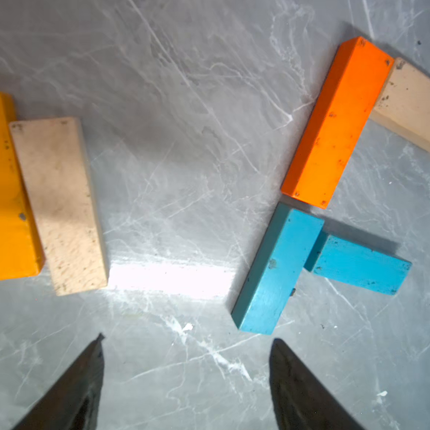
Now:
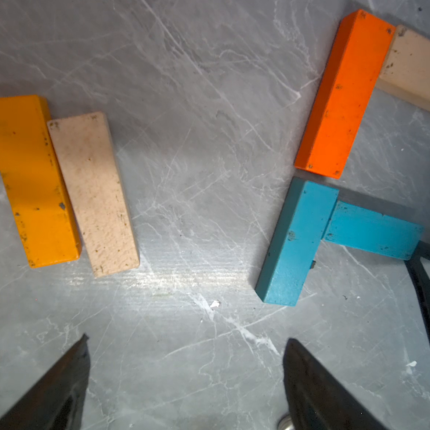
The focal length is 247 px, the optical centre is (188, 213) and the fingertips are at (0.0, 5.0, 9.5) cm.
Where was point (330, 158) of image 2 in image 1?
[318, 187]
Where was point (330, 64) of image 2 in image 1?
[325, 90]
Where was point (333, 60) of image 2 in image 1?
[329, 86]
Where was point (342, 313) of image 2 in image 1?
[318, 341]
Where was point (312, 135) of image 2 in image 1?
[302, 162]
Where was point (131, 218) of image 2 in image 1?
[101, 234]
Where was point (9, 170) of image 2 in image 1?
out of view
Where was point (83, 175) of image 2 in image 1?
[49, 185]
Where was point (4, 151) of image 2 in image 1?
out of view
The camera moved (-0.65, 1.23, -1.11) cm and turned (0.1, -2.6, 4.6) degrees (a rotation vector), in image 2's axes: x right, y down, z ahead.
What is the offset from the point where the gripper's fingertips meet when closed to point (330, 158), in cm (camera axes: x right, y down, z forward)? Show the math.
Same point in image 1: (318, 187)
Lens distortion: small, but non-square pixels can throw off triangulation
Estimated depth ≈ 16.4 cm
Right of the camera ≈ 9.4 cm
Down from the camera ≈ -3.5 cm
From the fingertips = (right, down, depth) − fingertips = (9.4, -3.5, 16.4) − (0.0, 5.0, 9.5) = (9.4, -8.5, 6.9) cm
Would the fingertips close on that exact spot? no
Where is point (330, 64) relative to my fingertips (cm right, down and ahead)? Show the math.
Same point in image 1: (325, 90)
Lens distortion: small, but non-square pixels can throw off triangulation
Estimated depth ≈ 15.6 cm
Right of the camera ≈ 9.0 cm
Down from the camera ≈ -8.8 cm
From the fingertips = (right, down, depth) − fingertips = (9.0, -8.8, 15.6) − (0.0, 5.0, 9.5) = (9.0, -13.8, 6.1) cm
Would the fingertips close on that exact spot? no
